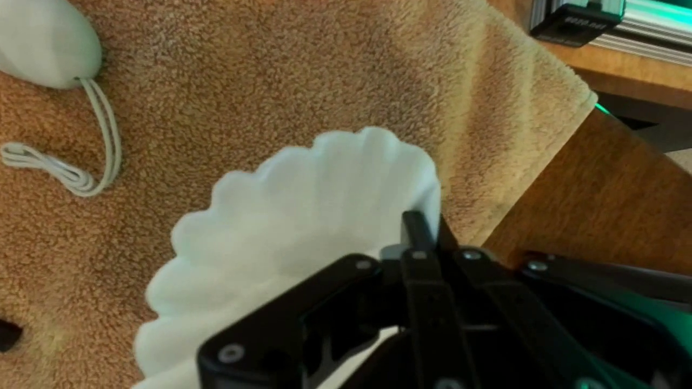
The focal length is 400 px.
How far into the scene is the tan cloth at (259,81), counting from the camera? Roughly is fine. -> 19 centimeters
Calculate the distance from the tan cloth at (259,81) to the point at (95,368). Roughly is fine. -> 15 centimeters
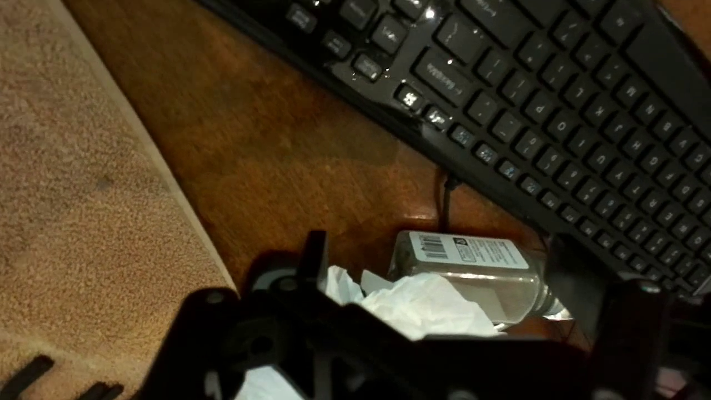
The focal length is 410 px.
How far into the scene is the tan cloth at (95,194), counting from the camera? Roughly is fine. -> 22 centimeters
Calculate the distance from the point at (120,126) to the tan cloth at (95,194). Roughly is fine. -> 4 centimeters
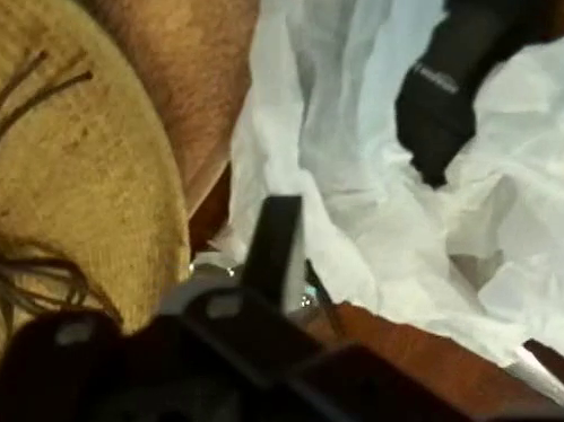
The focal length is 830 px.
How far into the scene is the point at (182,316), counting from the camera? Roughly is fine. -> 12 centimeters
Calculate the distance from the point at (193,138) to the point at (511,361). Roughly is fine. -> 12 centimeters
